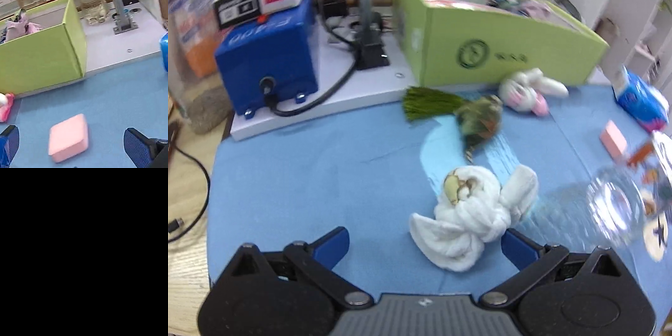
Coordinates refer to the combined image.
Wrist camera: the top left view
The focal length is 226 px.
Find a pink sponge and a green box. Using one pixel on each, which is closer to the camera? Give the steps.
Pink sponge: pixel (68, 142), depth ≈ 24.3 cm
Green box: pixel (18, 67), depth ≈ 33.3 cm
Compare the depths: 24.3 < 33.3
Closer: pink sponge
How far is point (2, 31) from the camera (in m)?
0.47
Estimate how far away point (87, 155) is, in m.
0.24
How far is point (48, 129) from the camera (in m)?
0.30
